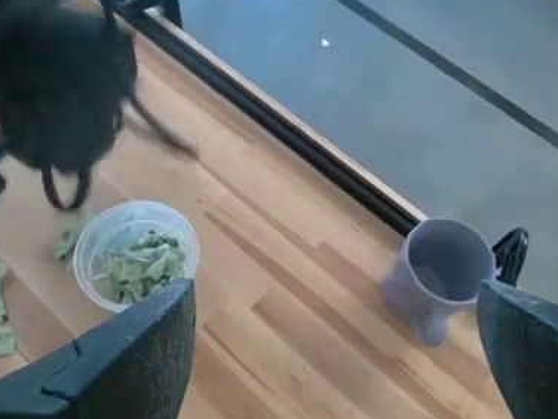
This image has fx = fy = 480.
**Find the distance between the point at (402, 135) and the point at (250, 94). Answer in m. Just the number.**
1.209

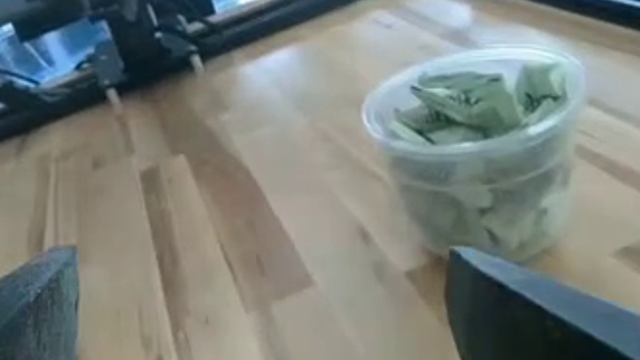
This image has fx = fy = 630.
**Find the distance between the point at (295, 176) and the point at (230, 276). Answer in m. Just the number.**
0.110

